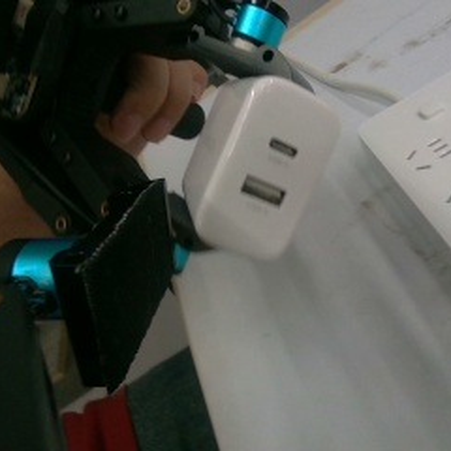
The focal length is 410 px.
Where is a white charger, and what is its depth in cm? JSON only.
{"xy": [267, 136], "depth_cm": 12.3}
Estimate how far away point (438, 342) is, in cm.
18.7
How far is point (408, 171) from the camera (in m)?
0.23
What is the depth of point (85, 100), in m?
0.17
